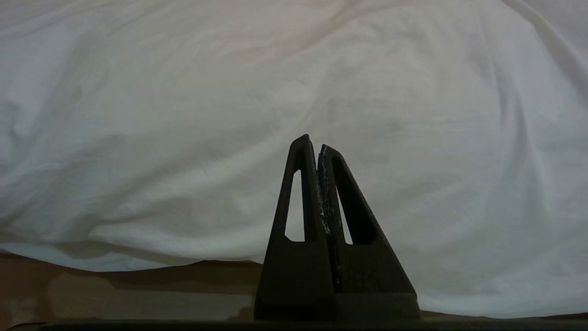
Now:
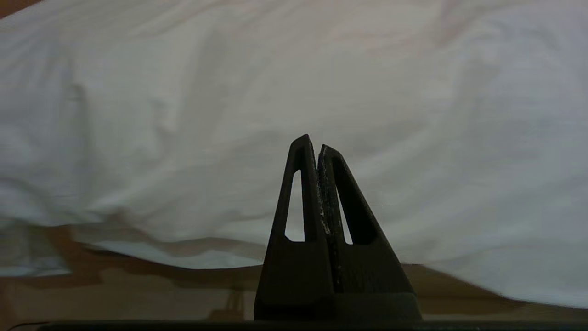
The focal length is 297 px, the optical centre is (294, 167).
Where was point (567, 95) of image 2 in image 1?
[422, 98]
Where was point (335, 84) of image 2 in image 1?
[188, 87]
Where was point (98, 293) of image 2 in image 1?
[36, 295]
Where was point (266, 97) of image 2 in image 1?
[117, 101]
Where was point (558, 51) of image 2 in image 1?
[425, 54]
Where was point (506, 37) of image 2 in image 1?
[377, 38]
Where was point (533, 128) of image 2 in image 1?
[386, 132]
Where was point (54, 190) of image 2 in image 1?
out of view
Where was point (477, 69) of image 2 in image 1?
[339, 71]
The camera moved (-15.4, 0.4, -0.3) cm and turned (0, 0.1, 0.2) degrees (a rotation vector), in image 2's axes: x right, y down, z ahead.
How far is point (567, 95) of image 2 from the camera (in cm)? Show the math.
Same point in image 1: (422, 98)
Lens distortion: small
Without the rotation = (422, 98) rotated by (0, -0.1, -0.2) degrees = (421, 98)
Shift in x = 421 − 567 = -146 px
Pixels from centre = 421 − 294 = 127 px
Depth = (focal length × move right − pixels from centre × move ahead) / shift = (297 × (-15.4) − 127 × (-0.3)) / (-146) = (-4573.8 − (-38.1)) / (-146) = -4535.7 / (-146) = 31.1 cm
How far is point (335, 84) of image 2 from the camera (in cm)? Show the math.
Same point in image 1: (188, 87)
Lens distortion: small
Without the rotation = (188, 87) rotated by (0, -0.1, -0.2) degrees = (187, 87)
Shift in x = 187 − 335 = -148 px
Pixels from centre = 187 − 294 = -107 px
Depth = (focal length × move right − pixels from centre × move ahead) / shift = (297 × (-15.4) − (-107) × (-0.3)) / (-148) = (-4573.8 − 32.1) / (-148) = -4605.9 / (-148) = 31.1 cm
